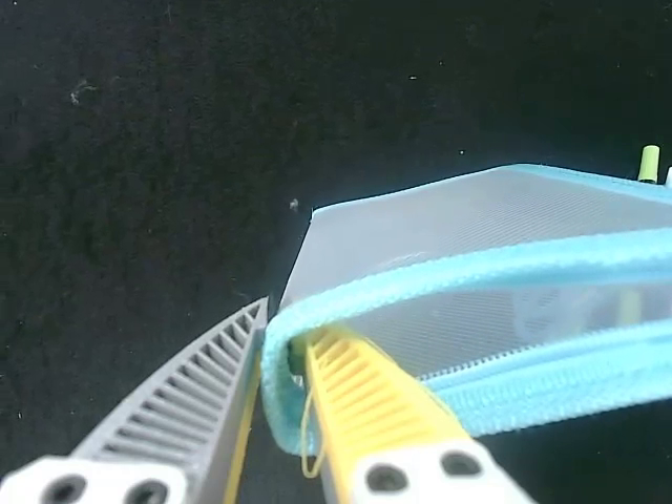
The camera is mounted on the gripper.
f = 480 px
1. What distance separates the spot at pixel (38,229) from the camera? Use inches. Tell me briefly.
Roughly 8.9 inches.
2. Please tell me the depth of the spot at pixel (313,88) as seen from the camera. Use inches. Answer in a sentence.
I'd say 8.7 inches.
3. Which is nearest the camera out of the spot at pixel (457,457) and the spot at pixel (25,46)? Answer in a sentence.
The spot at pixel (457,457) is closest.
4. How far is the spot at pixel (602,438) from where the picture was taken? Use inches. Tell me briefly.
Looks like 10.8 inches.
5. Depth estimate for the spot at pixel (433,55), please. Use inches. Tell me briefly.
Estimated at 8.9 inches.
